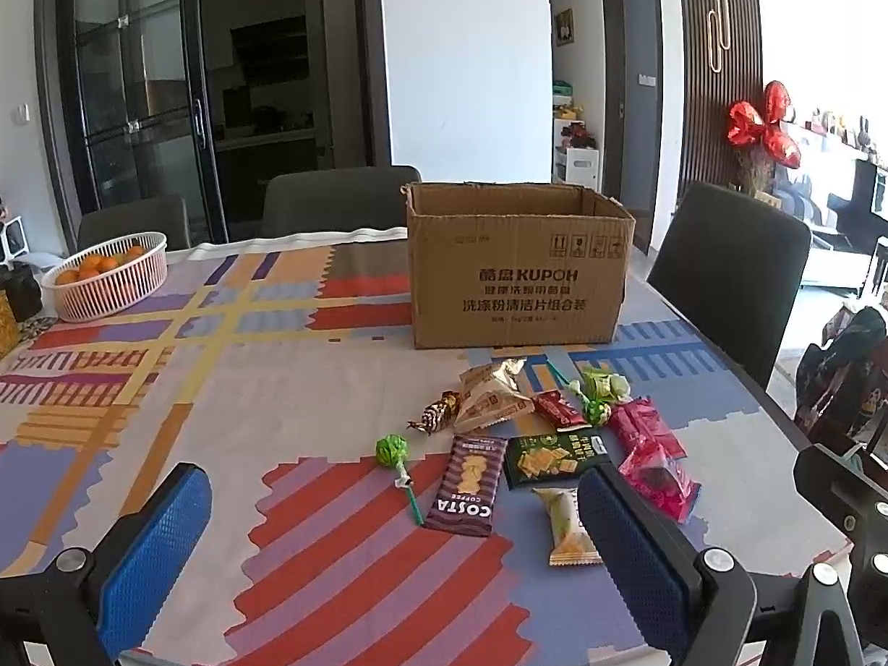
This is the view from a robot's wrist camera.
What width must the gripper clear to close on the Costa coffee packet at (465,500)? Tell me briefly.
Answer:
Looks like 1.6 inches.
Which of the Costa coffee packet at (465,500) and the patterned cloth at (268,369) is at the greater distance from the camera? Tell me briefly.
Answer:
The patterned cloth, by depth.
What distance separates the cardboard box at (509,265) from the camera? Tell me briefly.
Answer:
Roughly 16.7 inches.
